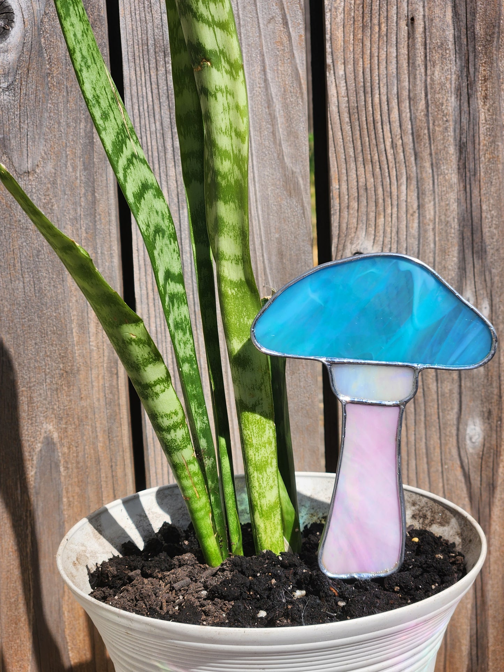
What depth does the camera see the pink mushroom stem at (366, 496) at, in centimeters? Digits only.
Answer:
42.5
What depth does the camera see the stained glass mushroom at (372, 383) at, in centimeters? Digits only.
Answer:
42.3
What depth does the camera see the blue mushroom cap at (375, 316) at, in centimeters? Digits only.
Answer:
41.4
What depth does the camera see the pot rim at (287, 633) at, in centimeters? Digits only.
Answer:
33.3
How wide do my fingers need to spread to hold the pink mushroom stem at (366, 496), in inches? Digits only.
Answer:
1.6
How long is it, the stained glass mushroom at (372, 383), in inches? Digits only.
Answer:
7.7
